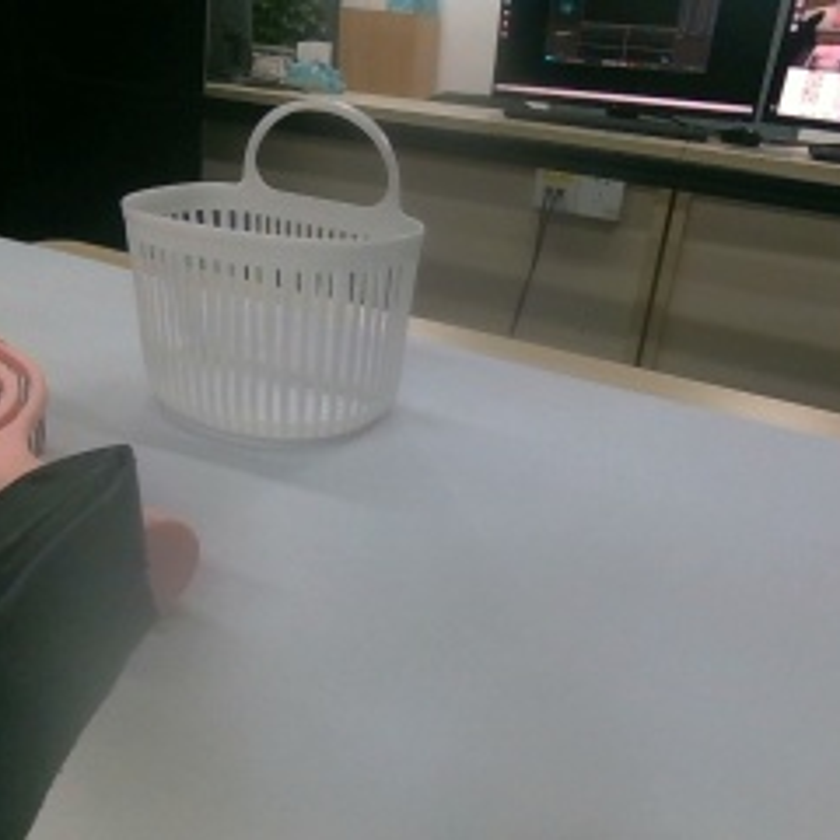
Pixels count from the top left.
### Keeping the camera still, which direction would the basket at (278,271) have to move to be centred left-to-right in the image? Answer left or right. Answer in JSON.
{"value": "right"}

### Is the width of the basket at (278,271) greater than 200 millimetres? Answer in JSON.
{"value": false}

